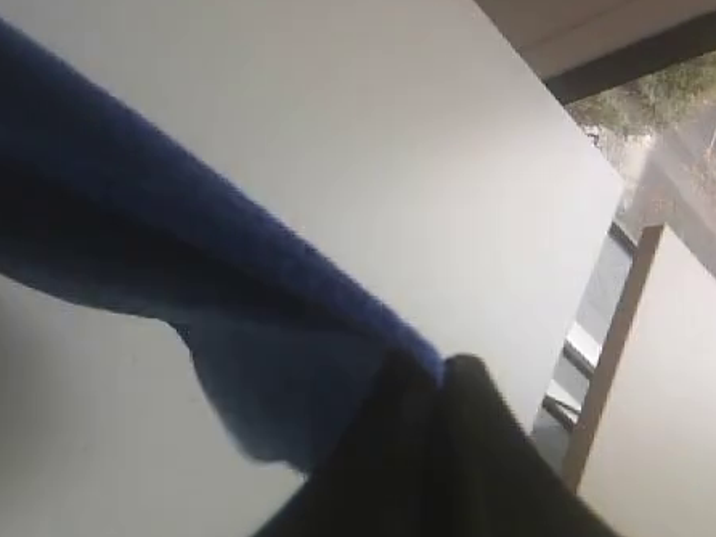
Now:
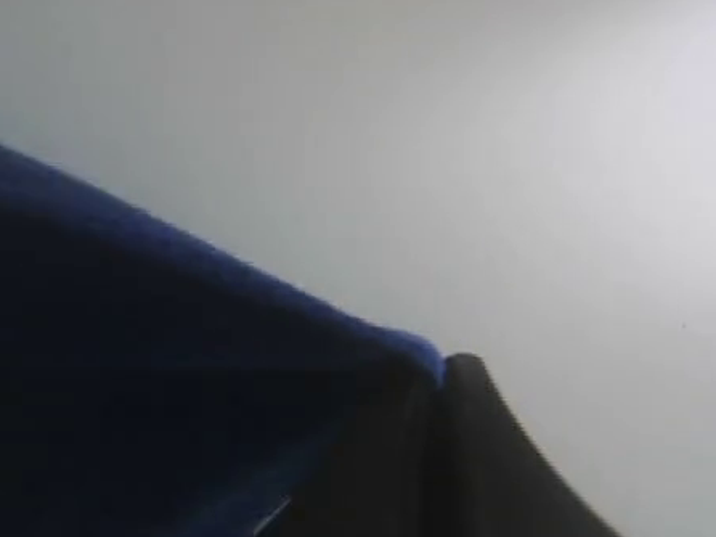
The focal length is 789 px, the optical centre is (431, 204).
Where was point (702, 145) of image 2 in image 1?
[473, 199]
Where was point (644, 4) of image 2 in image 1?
[442, 100]
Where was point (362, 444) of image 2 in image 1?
on the gripper
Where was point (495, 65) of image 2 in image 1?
[333, 117]
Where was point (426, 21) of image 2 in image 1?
[289, 80]
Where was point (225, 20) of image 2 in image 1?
[157, 53]
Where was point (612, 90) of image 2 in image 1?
[412, 150]
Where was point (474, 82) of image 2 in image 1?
[317, 125]
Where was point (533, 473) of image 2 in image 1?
on the gripper
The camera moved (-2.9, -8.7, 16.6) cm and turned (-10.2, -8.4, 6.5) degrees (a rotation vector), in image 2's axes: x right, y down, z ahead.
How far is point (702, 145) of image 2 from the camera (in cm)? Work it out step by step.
Match in image 1: (473, 199)
Lens distortion: small
With the camera's turn undone = (473, 199) rotated by (10.2, 8.4, -6.5) degrees = (584, 44)
Disparity in x = 584 - 702 = -118 px
Pixels from centre = 584 - 431 = 153 px
Depth = (focal length × move right - pixels from centre × move ahead) / disparity = (789 × (-2.9) - 153 × 16.6) / (-118) = (-2288.1 - 2539.8) / (-118) = -4827.9 / (-118) = 40.9 cm
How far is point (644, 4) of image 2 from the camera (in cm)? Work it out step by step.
Match in image 1: (442, 100)
Lens distortion: small
With the camera's turn undone = (442, 100) rotated by (10.2, 8.4, -6.5) degrees = (541, -57)
Disparity in x = 541 - 644 = -103 px
Pixels from centre = 541 - 431 = 110 px
Depth = (focal length × move right - pixels from centre × move ahead) / disparity = (789 × (-2.9) - 110 × 16.6) / (-103) = (-2288.1 - 1826) / (-103) = -4114.1 / (-103) = 39.9 cm
